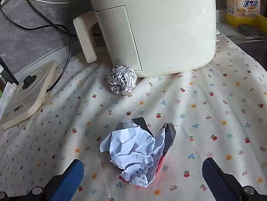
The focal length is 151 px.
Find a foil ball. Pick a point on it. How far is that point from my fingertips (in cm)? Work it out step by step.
Where the fingertips would meet: pixel (143, 158), depth ≈ 12.9 cm
Foil ball: pixel (122, 79), depth ≈ 21.6 cm
Forward = object depth − fingertip depth = 21.6 − 12.9 = 8.7 cm
Right of the fingertips ≈ -3.0 cm
Down from the fingertips ≈ -9.0 cm
Distance = √(forward² + right² + down²) = √(8.7² + (-3.0)² + (-9.0)²) = 12.9 cm
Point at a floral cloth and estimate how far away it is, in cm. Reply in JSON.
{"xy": [228, 120], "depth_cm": 17.6}
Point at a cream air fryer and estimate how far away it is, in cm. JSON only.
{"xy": [150, 9], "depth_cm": 15.8}
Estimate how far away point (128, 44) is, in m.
0.201
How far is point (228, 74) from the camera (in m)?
0.220
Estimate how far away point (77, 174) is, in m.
0.096
